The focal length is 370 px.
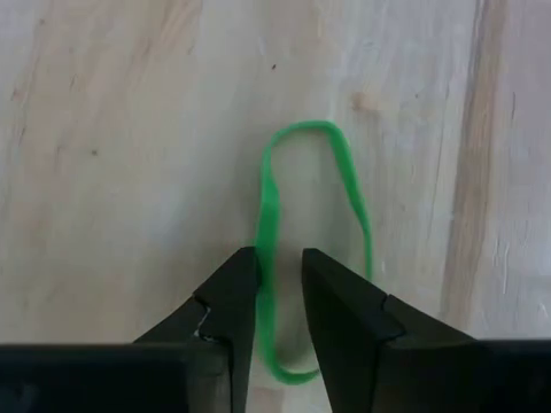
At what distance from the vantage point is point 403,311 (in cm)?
7.0

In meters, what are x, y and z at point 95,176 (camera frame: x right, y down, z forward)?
(-0.047, -0.008, 0.094)

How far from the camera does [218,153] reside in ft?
0.325

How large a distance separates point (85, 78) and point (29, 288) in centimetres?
5.6

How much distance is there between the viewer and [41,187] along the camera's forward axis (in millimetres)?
92

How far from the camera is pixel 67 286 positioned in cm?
9.2

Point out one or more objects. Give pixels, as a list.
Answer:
- flat green band (315,131)

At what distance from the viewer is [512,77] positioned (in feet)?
0.371

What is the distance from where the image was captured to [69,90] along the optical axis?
94mm

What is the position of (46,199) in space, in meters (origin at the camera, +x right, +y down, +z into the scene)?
(-0.059, -0.002, 0.092)

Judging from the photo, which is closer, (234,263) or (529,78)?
(234,263)

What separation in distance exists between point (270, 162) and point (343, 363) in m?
0.052

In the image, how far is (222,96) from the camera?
100mm

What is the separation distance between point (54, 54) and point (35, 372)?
3.49 inches

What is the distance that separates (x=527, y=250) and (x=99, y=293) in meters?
0.119

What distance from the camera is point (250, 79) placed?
0.101 meters
